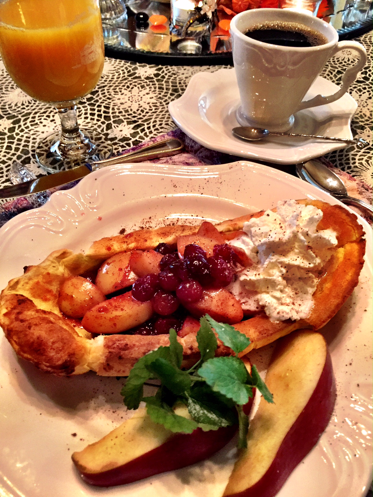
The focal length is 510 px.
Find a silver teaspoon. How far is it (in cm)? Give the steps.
Location: (265, 133)
Edge pixels: (232, 131), (368, 143)
Span in the image = √((368 - 232)² + (143 - 131)²) = 137 px
True span ≈ 9.8 cm
Distance from the camera = focal length × true span / span in the image = 510 × 9.8 / 137 = 36.5 cm
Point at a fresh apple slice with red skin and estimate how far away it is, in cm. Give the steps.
Location: (151, 459)
Edge pixels: (75, 464), (233, 435)
Span in the image = √((233 - 75)² + (464 - 435)²) = 161 px
True span ≈ 7.3 cm
Distance from the camera = focal length × true span / span in the image = 510 × 7.3 / 161 = 23.1 cm
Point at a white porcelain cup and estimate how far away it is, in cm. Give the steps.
Location: (283, 69)
Edge pixels: (240, 93), (354, 41)
Span in the image = √((354 - 240)² + (93 - 41)²) = 125 px
True span ≈ 8.8 cm
Distance from the camera = focal length × true span / span in the image = 510 × 8.8 / 125 = 35.9 cm
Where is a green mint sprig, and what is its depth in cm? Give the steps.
Location: (198, 382)
Edge pixels: (122, 389), (261, 379)
Span in the image = √((261 - 122)² + (389 - 379)²) = 139 px
True span ≈ 6.3 cm
Distance from the camera = focal length × true span / span in the image = 510 × 6.3 / 139 = 23.1 cm
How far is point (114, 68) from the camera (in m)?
0.486
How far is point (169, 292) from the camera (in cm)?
27.4
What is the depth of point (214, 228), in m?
0.302
